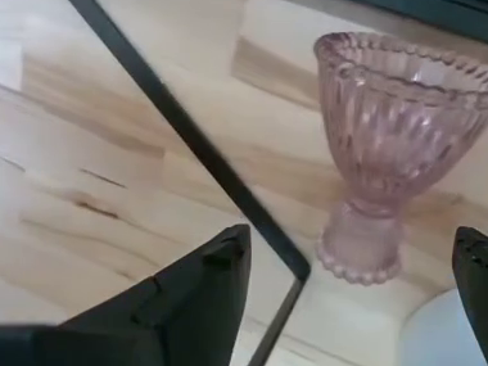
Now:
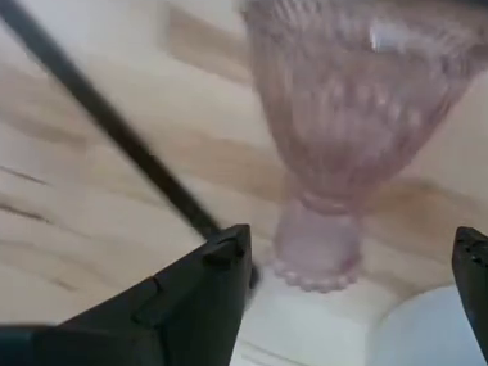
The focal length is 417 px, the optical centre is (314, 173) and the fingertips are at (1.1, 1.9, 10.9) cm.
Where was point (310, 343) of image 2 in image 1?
[347, 336]
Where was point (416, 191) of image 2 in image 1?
[448, 202]
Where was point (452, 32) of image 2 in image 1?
[484, 70]
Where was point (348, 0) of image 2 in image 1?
[400, 39]
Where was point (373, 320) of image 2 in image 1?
[404, 316]
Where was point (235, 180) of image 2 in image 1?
[294, 187]
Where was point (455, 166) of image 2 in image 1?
[483, 182]
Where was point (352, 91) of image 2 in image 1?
[401, 116]
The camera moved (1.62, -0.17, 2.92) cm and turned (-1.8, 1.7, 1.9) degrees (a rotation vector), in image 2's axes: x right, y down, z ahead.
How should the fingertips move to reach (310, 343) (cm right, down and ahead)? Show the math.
In image 1: (347, 336)
Lens distortion: small
Corrected for the turn = (347, 336) rotated by (1.8, -1.7, -1.9) degrees = (339, 320)
Disparity in x = 339 - 310 = 29 px
Pixels from centre = 339 - 314 = 25 px
Depth = (focal length · move right - pixels from centre · move ahead) / disparity = (417 · 1.62 - 25 · 2.92) / 29 = (675.54 - 73) / 29 = 602.54 / 29 = 20.8 cm
Right of the camera = (x - centre x) · depth / focal length = (310 - 314) · 20.8 / 417 = -0.2 cm
Down from the camera = (y - centre y) · depth / focal length = (343 - 173) · 20.8 / 417 = 8.5 cm
From the fingertips = (right, down, depth) - fingertips = (-0.2, 8.5, 20.8) - (1.1, 1.9, 10.9) = (-1.3, 6.6, 9.9) cm
Would closing now pinch that exact spot? no
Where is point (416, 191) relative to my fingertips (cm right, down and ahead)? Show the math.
In image 1: (448, 202)
Lens distortion: small
Corrected for the turn = (448, 202) rotated by (1.8, -1.7, -1.9) degrees = (435, 184)
Disparity in x = 435 - 416 = 19 px
Pixels from centre = 435 - 314 = 121 px
Depth = (focal length · move right - pixels from centre · move ahead) / disparity = (417 · 1.62 - 121 · 2.92) / 19 = (675.54 - 353.32) / 19 = 322.22 / 19 = 17.0 cm
Right of the camera = (x - centre x) · depth / focal length = (416 - 314) · 17.0 / 417 = 4.2 cm
Down from the camera = (y - centre y) · depth / focal length = (191 - 173) · 17.0 / 417 = 0.7 cm
From the fingertips = (right, down, depth) - fingertips = (4.2, 0.7, 17.0) - (1.1, 1.9, 10.9) = (3.1, -1.2, 6.1) cm
Would closing now pinch that exact spot? no
